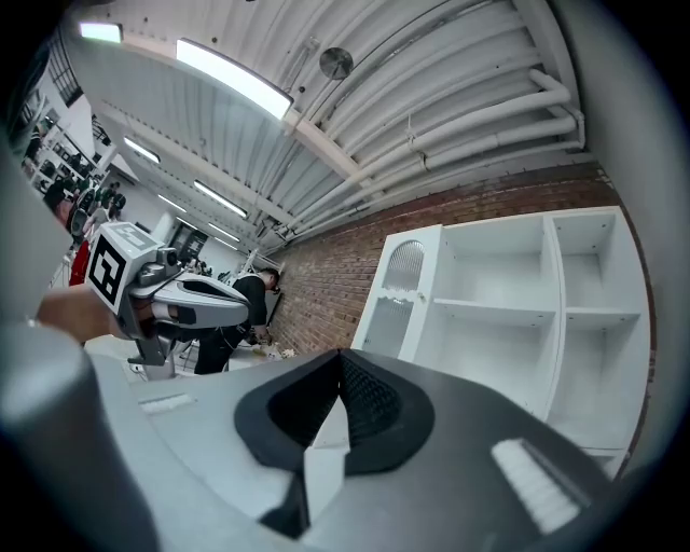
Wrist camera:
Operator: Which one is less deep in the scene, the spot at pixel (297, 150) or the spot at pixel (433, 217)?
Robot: That would be the spot at pixel (433, 217).
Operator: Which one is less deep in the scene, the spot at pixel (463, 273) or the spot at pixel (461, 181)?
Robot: That would be the spot at pixel (463, 273).
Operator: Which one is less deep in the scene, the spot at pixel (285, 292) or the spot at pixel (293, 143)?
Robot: That would be the spot at pixel (293, 143).
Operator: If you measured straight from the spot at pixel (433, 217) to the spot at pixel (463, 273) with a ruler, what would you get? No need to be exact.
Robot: I'd say 0.5 metres.
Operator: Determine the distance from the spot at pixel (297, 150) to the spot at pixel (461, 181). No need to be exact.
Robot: About 1.7 metres apart.
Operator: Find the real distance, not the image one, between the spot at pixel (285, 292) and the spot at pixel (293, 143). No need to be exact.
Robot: Roughly 2.1 metres in a straight line.
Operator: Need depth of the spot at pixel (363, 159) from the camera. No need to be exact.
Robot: Close to 1.4 metres.
